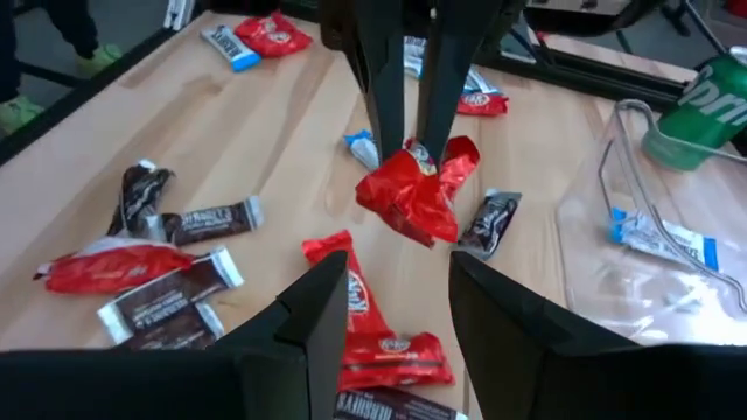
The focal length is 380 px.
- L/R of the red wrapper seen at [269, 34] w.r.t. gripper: left
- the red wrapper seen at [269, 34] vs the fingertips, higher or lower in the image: higher
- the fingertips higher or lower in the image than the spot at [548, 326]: higher
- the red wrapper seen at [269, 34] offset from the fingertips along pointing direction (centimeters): 39.4
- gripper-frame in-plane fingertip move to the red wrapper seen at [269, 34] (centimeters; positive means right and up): (-13.3, 9.1)
